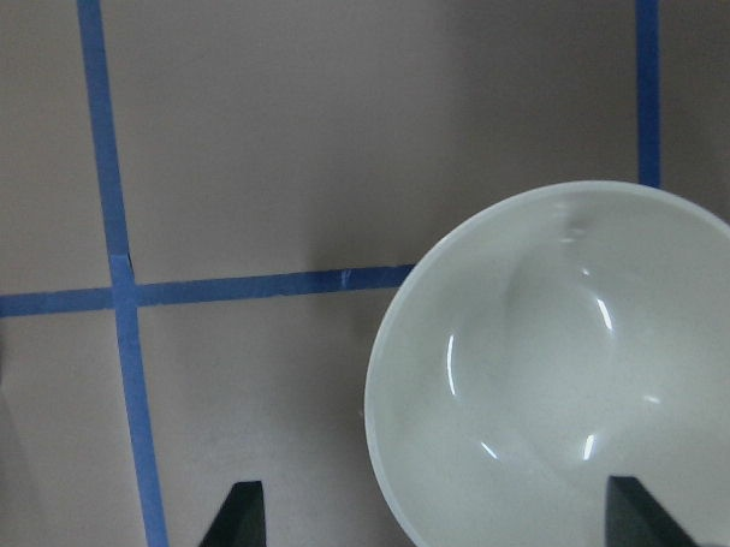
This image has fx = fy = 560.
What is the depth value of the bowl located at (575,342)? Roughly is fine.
The picture puts the bowl at a depth of 10 inches.
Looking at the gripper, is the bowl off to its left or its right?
The lateral correction needed for the bowl is to the right.
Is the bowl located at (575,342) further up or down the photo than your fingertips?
The bowl located at (575,342) is further up in the photo.
